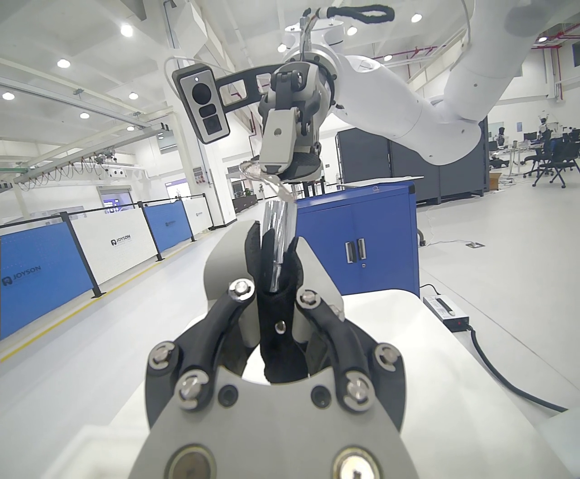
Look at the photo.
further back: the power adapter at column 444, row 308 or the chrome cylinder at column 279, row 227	The power adapter
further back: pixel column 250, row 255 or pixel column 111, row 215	Pixel column 111, row 215
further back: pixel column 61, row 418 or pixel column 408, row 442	Pixel column 61, row 418
